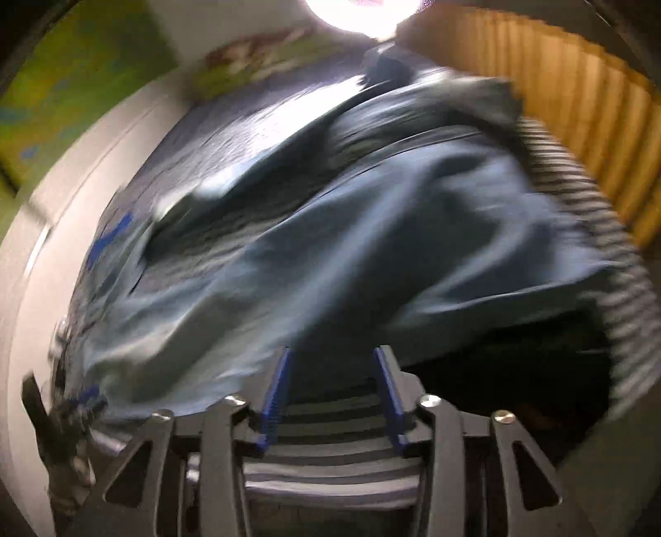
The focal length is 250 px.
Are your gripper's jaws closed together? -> No, there is a clear gap between them.
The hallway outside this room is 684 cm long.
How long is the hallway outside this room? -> 684 cm
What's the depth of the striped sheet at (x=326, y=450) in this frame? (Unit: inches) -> About 6.3 inches
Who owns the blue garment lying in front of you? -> I can't tell from the photo who owns it.
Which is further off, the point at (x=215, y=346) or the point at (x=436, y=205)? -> The point at (x=215, y=346)
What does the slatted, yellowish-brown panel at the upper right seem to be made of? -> Wood, by the look of it.
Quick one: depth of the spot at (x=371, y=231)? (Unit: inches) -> About 7.4 inches
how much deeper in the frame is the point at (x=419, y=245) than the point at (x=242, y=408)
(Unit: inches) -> About 4.4 inches
